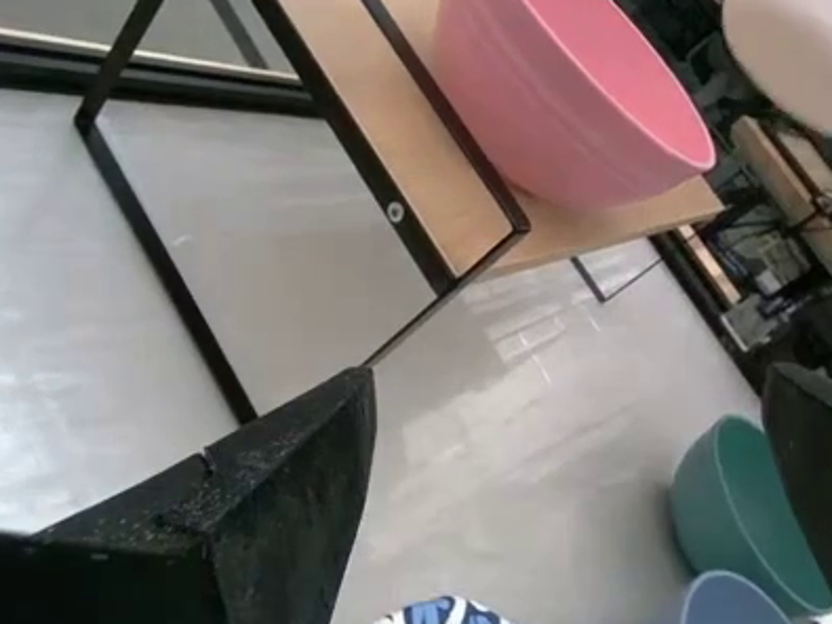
Question: How much farther forward along the gripper's pointing direction is the pink bowl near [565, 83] than the fingertips?
Answer: ~15.9 centimetres.

Question: What is the vertical displacement of the pink bowl from the gripper axis in the end effector's frame?
Answer: Up by 3.8 centimetres.

